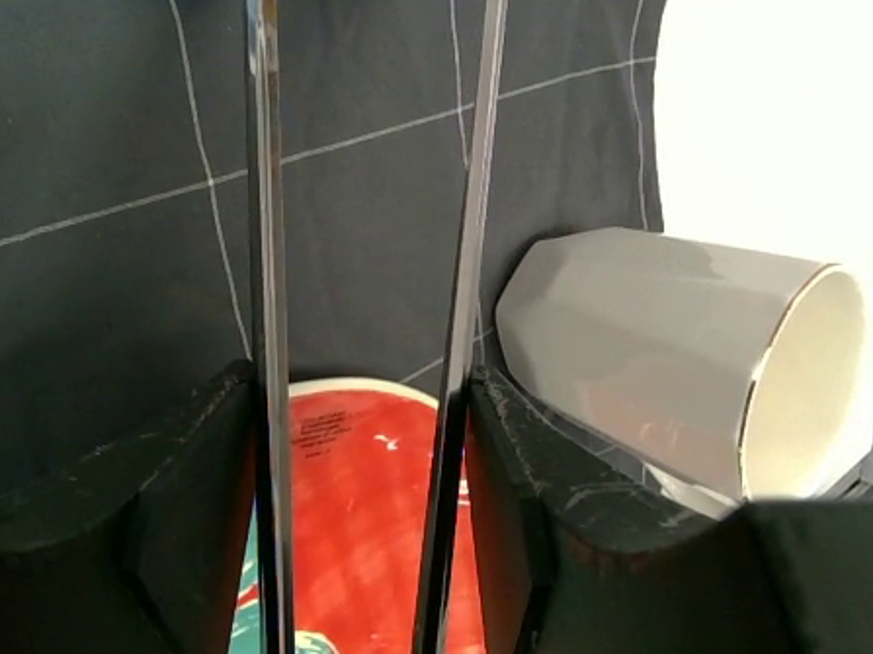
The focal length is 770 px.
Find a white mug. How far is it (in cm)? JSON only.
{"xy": [709, 356], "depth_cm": 22.2}
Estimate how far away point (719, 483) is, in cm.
23.1
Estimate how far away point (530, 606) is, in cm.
7.9
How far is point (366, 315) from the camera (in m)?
0.262
